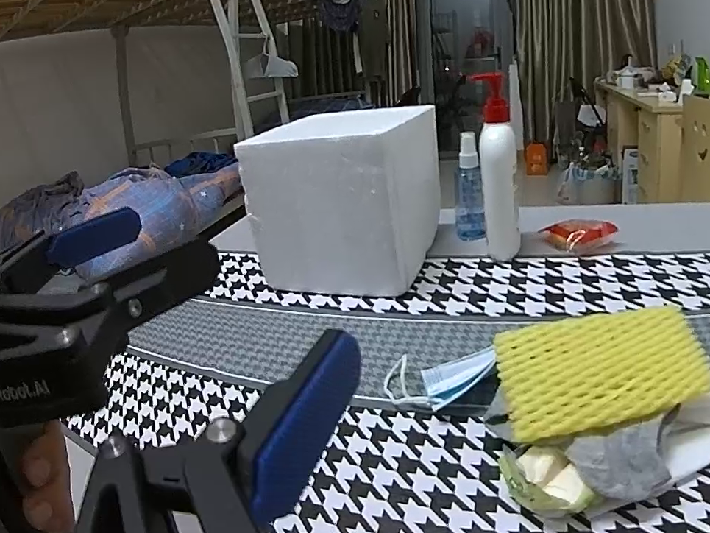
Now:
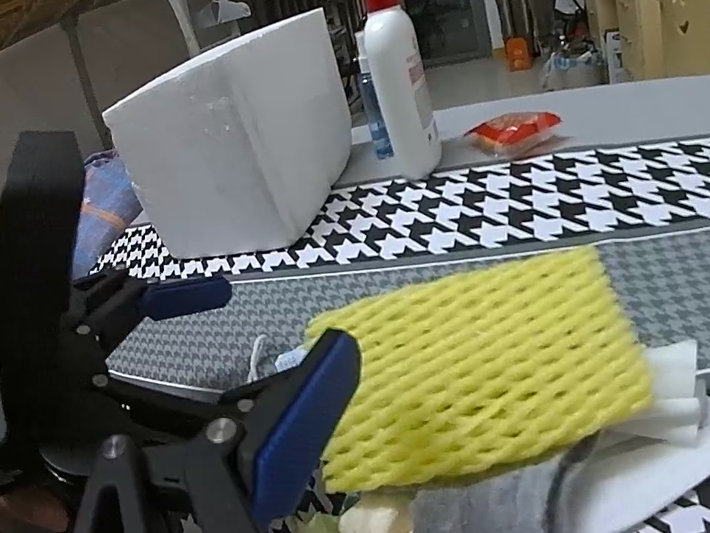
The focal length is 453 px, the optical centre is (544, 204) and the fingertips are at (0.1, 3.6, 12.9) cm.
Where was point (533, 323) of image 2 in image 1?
[647, 342]
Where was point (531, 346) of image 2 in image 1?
[646, 353]
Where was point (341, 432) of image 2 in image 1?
[528, 400]
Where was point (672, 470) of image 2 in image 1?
out of view
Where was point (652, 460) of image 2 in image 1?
[702, 436]
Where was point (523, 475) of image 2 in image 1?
[641, 427]
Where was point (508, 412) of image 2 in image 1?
[636, 388]
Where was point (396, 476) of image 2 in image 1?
[566, 426]
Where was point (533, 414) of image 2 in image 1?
[649, 389]
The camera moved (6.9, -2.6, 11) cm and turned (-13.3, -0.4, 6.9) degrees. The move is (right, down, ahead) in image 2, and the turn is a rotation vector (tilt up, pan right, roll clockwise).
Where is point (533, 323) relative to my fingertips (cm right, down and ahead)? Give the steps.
In image 1: (647, 342)
Lens distortion: too large to triangulate
Depth by eye: about 14.2 cm
Right of the camera = (x - centre x) * depth / focal length = (533 - 544) * 14.2 / 453 = -0.3 cm
Down from the camera = (y - centre y) * depth / focal length = (323 - 204) * 14.2 / 453 = 3.7 cm
From the fingertips = (right, down, depth) - fingertips = (-0.3, 3.7, 14.2) - (0.1, 3.6, 12.9) = (-0.4, 0.1, 1.3) cm
Would the fingertips close on that exact spot? maybe
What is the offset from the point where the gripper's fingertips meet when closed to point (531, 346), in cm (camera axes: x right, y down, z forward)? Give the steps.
In image 1: (646, 353)
Lens distortion: too large to triangulate
Depth by eye: about 13.7 cm
Right of the camera: about -0.4 cm
Down from the camera: about 4.5 cm
From the fingertips = (right, down, depth) - fingertips = (-0.4, 4.5, 13.7) - (0.1, 3.6, 12.9) = (-0.5, 0.9, 0.8) cm
Would the fingertips close on that exact spot? maybe
